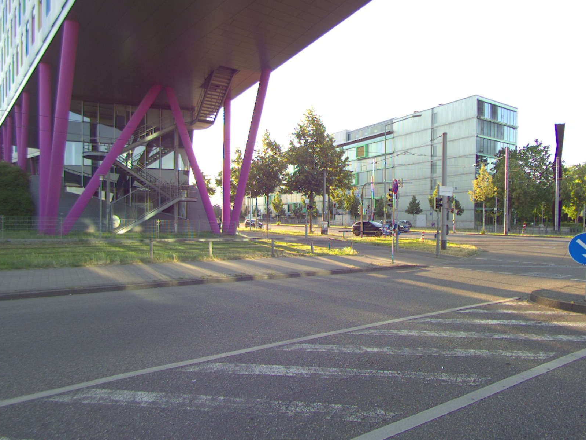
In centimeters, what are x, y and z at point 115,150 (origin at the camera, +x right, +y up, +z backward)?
(-1380, 517, -2803)

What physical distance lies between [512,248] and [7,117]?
4890cm

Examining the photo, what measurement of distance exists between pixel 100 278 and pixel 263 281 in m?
4.05

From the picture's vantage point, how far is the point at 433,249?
58.2ft

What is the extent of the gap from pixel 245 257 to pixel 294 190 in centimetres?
2842

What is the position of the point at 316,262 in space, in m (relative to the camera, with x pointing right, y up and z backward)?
(0.86, -1.46, -12.97)

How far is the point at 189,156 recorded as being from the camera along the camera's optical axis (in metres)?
31.1

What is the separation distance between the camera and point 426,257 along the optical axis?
1669cm

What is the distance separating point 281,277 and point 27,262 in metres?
7.38

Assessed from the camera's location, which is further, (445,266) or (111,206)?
(111,206)

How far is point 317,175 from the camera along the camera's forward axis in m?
37.0

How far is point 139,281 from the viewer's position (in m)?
8.73

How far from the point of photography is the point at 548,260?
590 inches

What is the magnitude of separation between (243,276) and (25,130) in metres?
33.2

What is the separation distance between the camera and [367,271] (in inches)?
465

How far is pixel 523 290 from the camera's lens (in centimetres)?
834

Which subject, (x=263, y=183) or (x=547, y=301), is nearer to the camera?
(x=547, y=301)

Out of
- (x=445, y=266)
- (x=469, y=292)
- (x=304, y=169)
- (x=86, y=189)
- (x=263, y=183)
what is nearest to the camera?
(x=469, y=292)

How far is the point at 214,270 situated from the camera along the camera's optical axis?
1058 centimetres

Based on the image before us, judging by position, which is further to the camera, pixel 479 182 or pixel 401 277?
pixel 479 182

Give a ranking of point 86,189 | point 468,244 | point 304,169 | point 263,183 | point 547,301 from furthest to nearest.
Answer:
1. point 263,183
2. point 304,169
3. point 86,189
4. point 468,244
5. point 547,301

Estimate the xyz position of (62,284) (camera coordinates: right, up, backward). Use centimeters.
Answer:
(-515, -138, -798)

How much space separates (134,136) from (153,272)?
92.6 ft
